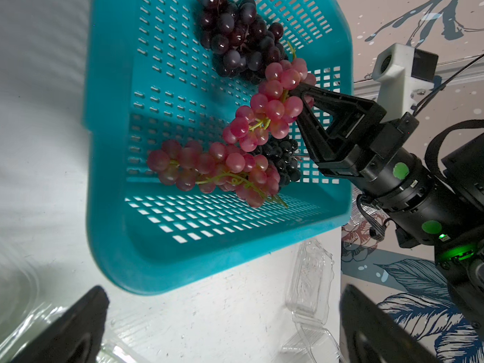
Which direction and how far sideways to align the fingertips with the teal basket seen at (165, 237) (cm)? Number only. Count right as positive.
-3.1
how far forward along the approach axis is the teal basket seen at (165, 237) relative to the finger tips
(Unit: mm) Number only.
37
